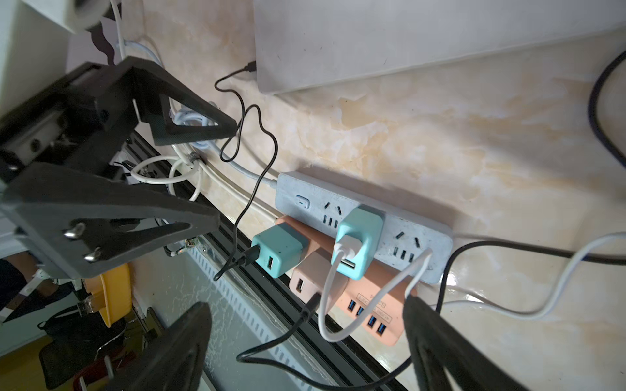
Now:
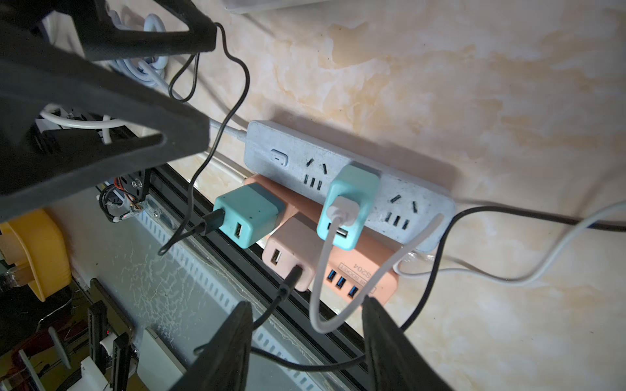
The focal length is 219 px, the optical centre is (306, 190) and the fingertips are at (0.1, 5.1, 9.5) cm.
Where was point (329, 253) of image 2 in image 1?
[345, 283]
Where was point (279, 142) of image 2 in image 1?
[302, 189]
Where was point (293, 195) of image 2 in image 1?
[315, 233]
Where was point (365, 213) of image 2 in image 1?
[367, 248]
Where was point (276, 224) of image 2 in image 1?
[301, 258]
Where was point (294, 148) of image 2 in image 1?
[314, 194]
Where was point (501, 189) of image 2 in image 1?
[498, 225]
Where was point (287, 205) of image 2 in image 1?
[310, 241]
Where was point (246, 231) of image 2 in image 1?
[276, 263]
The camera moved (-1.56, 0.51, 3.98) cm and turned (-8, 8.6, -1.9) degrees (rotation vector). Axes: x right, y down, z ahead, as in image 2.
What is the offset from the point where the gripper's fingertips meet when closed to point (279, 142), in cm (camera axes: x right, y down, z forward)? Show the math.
Match in image 1: (302, 189)
Lens distortion: small, but non-square pixels can throw off triangulation
Depth by eye ≈ 19.0 cm
Right of the camera ≈ -2.3 cm
Down from the camera ≈ -3.8 cm
Offset = (right, down, depth) - fingertips = (-2.3, -3.8, 19.0) - (0.1, 5.1, 9.5) = (-2.4, -8.9, 9.5) cm
Between the fingers? no
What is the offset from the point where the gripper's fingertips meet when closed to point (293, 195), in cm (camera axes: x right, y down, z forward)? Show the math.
Match in image 1: (315, 233)
Lens distortion: small
With the camera's turn undone = (315, 233) rotated by (8, -8.6, 1.9) degrees = (281, 202)
Parallax in x = 281 - 293 = -12 px
Pixels from centre = 281 - 306 = -25 px
Depth = (focal length × move right - pixels from centre × move ahead) / parallax = (219 × (-1.56) - (-25) × 3.98) / (-12) = (-341.64 - (-99.5)) / (-12) = -242.14 / (-12) = 20.2 cm
Right of the camera = (x - centre x) × depth / focal length = (293 - 306) × 20.2 / 219 = -1.2 cm
Down from the camera = (y - centre y) × depth / focal length = (195 - 190) × 20.2 / 219 = 0.5 cm
Offset = (right, down, depth) - fingertips = (-1.2, 0.5, 20.2) - (0.1, 5.1, 9.5) = (-1.3, -4.6, 10.7) cm
Between the fingers? no
